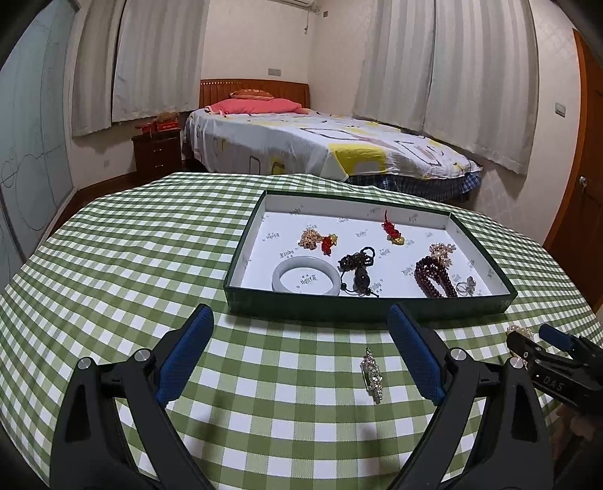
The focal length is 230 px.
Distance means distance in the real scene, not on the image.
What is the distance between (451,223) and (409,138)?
1183 millimetres

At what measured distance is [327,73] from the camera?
218.9 cm

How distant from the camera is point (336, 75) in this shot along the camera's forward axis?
6.907 ft

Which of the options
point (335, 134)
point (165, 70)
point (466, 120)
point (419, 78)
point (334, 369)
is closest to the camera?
point (334, 369)

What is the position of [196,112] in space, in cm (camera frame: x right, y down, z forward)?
(-98.0, -122.9, 176.1)

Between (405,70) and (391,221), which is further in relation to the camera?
(405,70)

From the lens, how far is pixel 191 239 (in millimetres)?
288

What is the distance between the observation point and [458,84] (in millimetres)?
1090

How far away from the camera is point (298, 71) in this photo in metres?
2.33

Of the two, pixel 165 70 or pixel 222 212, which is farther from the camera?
pixel 165 70

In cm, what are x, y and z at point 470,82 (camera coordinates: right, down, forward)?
(118.2, -113.6, 99.9)

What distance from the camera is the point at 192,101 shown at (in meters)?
1.79

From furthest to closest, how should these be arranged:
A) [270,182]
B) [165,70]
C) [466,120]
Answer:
[165,70], [466,120], [270,182]

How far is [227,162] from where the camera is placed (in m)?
1.12

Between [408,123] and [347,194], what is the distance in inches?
64.39

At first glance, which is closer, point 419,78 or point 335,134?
point 335,134

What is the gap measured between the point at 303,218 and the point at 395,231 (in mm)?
141

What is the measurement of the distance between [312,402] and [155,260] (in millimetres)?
234

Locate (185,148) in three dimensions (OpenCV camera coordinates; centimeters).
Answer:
(-118.6, -98.5, 202.7)

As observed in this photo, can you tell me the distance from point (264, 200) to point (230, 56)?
8.344 ft

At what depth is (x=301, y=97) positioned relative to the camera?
250.7 cm

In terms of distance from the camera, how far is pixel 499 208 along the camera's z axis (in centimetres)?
122.6

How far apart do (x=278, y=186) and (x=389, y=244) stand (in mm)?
251
